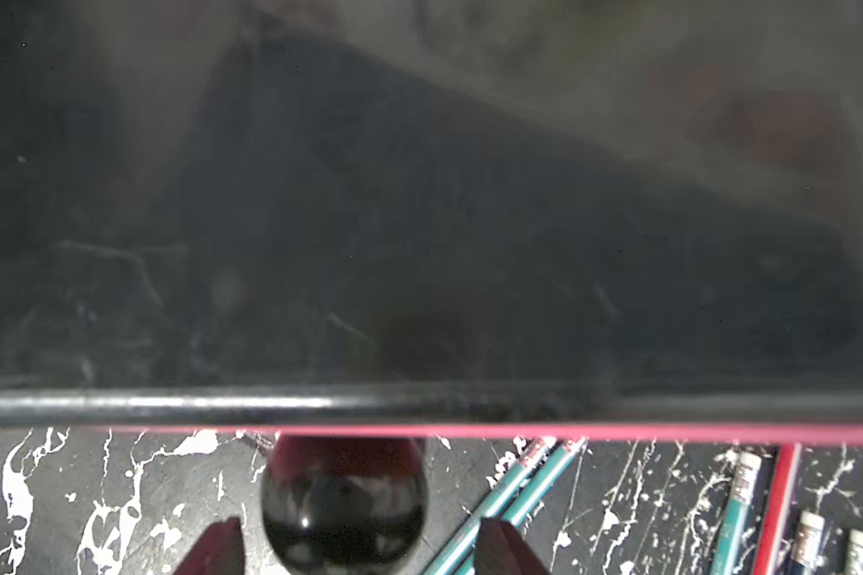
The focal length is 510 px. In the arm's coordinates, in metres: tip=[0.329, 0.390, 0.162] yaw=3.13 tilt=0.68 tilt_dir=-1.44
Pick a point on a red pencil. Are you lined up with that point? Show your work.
Red pencil: pixel (785, 466)
Spot straight below the gripper: (364, 547)
Offset right in the image ≈ 0.164 m
Offset up in the image ≈ -0.005 m (measured parallel to the ground, though from here the point appears above the landing spot)
Image right, in the arm's axes = (cos(yaw), sin(yaw)) = (cos(3.13), sin(3.13)) = (-1.000, 0.012)
Image up, in the arm's axes = (-sin(yaw), cos(yaw)) = (-0.012, -1.000)
Move = offset right × image right + offset up × image up = 0.164 × (-1.000, 0.012) + (-0.005) × (-0.012, -1.000) = (-0.164, 0.007) m
New position = tip + move = (0.329, 0.390) + (-0.164, 0.007) = (0.165, 0.397) m
Distance to move = √((-0.164)² + 0.007²) = 0.164 m
Lined up (within 0.02 m)? 0.164 ≥ 0.02, so no
